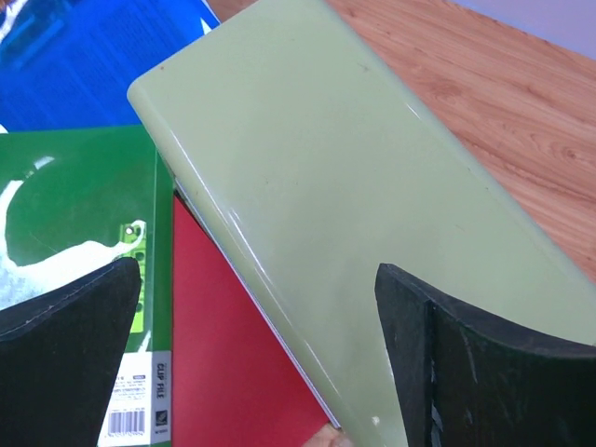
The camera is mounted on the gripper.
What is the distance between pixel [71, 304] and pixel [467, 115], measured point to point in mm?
About 487 mm
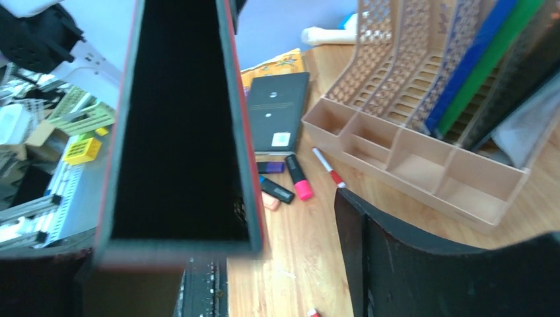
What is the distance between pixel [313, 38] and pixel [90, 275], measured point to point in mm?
About 776 mm
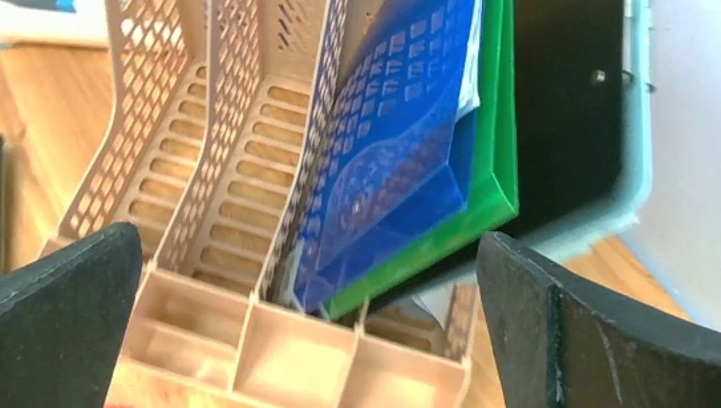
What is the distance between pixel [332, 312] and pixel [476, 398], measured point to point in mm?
About 176 mm
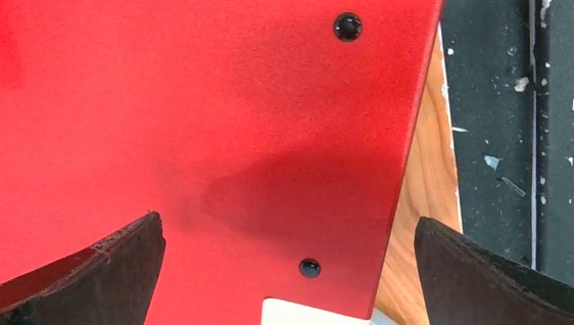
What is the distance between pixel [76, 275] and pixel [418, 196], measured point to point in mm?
About 129 mm
